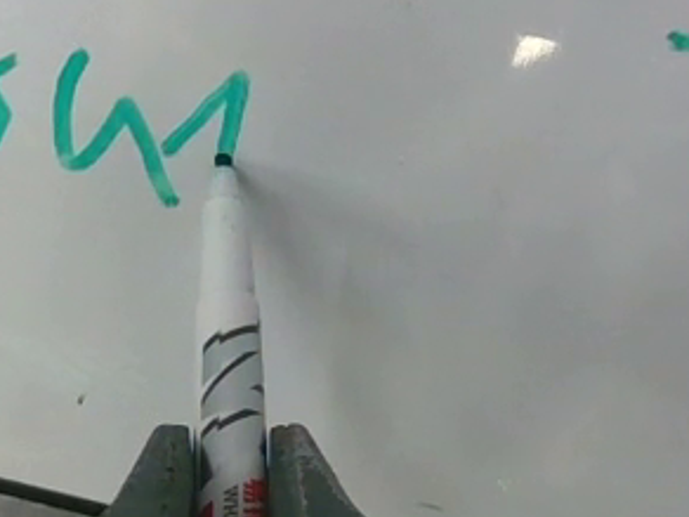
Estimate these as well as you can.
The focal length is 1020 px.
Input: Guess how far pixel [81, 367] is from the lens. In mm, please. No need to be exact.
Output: 213
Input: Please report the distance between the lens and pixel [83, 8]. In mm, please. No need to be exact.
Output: 165
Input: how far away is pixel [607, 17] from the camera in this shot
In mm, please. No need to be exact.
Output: 158
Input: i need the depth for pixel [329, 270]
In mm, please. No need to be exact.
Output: 191
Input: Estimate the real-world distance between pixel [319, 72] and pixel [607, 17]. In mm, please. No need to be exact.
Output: 44
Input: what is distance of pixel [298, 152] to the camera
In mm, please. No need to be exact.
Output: 177
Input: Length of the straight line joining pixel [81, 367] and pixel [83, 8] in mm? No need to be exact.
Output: 81
